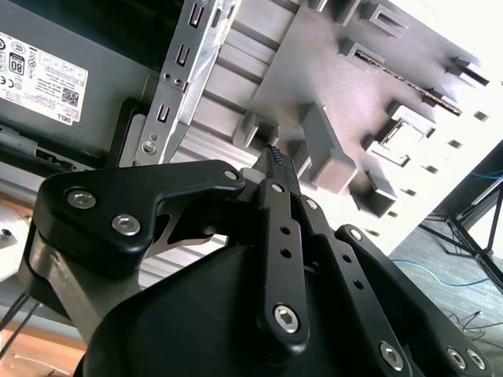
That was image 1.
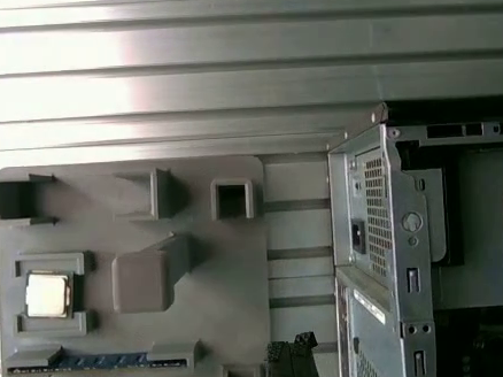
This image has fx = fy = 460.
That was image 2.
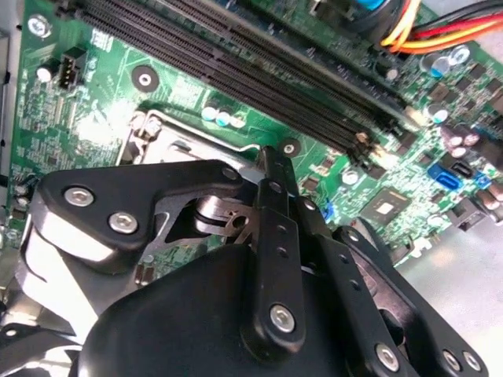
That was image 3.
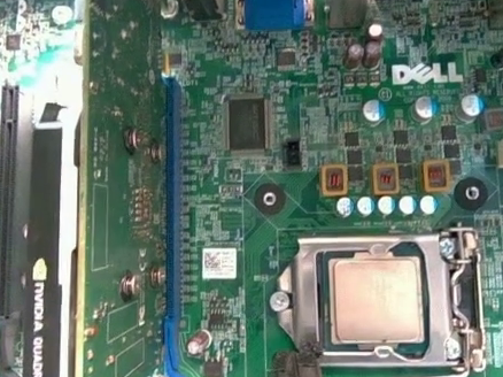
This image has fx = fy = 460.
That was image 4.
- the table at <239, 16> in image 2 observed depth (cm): 38.5
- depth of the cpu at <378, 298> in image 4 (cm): 16.1
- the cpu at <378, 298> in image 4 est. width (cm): 3.2
